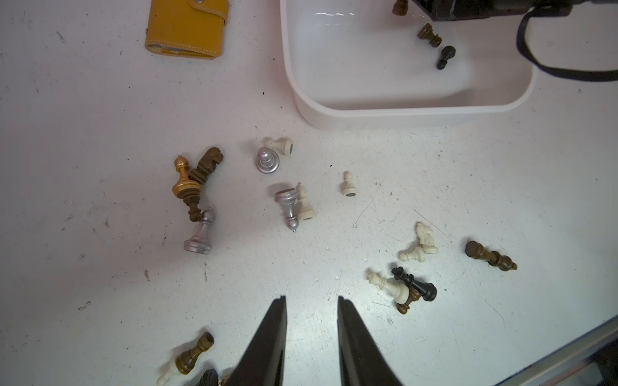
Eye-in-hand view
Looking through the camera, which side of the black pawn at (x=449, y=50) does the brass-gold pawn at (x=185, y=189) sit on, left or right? Left.
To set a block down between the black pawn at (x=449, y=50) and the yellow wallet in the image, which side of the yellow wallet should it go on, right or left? Right.
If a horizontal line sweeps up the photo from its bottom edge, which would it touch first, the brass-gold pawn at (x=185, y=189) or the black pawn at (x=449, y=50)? The brass-gold pawn.
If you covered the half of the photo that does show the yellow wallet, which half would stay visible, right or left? Right.
